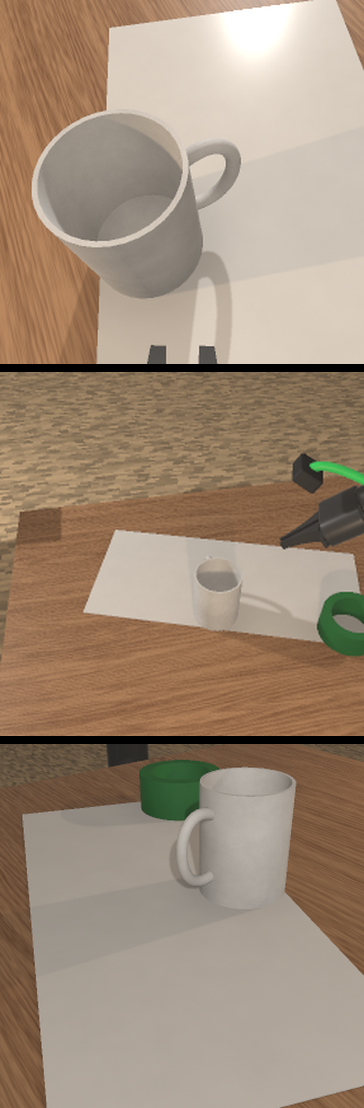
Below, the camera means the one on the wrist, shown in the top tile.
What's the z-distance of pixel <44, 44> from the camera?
Pixel <44, 44> sits 42.5 cm from the camera.

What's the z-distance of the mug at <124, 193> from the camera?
The mug at <124, 193> sits 30.4 cm from the camera.

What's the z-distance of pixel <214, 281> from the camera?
Pixel <214, 281> sits 27.8 cm from the camera.

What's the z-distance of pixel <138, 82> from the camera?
Pixel <138, 82> sits 38.0 cm from the camera.

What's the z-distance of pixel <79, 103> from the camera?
Pixel <79, 103> sits 37.8 cm from the camera.

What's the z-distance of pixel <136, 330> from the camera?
Pixel <136, 330> sits 26.8 cm from the camera.

